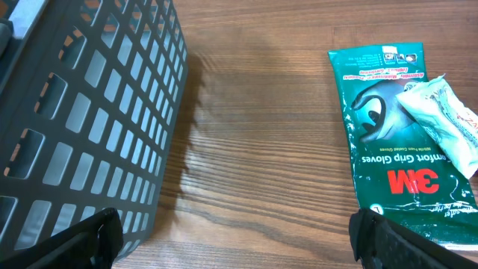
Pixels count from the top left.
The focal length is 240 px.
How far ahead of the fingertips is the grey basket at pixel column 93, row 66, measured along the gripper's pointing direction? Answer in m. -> 0.11 metres.
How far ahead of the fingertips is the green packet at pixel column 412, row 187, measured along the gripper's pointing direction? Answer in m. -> 0.17 metres.
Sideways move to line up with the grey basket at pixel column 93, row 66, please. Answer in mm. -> 107 millimetres left.
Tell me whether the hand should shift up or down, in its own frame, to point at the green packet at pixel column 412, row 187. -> Down.
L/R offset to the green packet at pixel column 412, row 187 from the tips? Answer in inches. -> 9 inches right.
